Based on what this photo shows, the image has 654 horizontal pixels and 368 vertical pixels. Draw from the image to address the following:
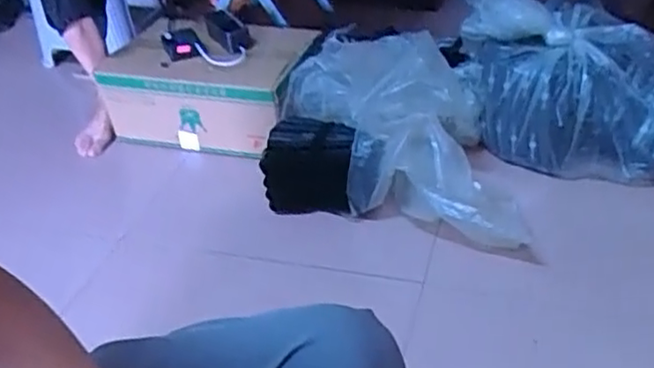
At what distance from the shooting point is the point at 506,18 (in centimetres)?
129.7

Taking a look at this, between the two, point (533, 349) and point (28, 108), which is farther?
point (28, 108)

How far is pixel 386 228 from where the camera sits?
1.27m

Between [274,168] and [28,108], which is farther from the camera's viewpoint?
[28,108]

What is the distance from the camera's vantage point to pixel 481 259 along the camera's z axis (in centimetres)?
115.2

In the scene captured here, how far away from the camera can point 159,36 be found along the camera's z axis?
1506 millimetres

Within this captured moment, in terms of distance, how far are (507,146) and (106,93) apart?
0.89m

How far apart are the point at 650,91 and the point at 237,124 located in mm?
852

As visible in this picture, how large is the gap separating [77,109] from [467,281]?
127.3 centimetres

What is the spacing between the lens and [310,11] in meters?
1.90

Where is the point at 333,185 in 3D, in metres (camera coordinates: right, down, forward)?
(0.015, 0.005, 1.275)

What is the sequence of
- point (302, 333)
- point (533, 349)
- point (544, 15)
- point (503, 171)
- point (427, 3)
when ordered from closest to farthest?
point (302, 333) → point (533, 349) → point (544, 15) → point (503, 171) → point (427, 3)

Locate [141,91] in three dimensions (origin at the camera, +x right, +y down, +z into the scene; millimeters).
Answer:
(-390, -193, 1461)

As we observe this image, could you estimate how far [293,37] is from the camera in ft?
5.10

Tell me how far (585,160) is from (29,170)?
1.52 m

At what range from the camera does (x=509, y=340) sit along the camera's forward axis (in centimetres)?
105.5

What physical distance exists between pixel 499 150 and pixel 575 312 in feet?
1.57

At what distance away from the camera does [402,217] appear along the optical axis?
1.24 m

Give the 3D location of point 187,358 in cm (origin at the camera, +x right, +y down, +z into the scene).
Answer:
(-9.2, 11.6, 43.6)

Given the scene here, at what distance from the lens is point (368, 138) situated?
3.950 ft

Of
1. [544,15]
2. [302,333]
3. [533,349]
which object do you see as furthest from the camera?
[544,15]

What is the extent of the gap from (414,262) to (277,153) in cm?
36.8

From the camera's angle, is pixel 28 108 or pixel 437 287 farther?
pixel 28 108
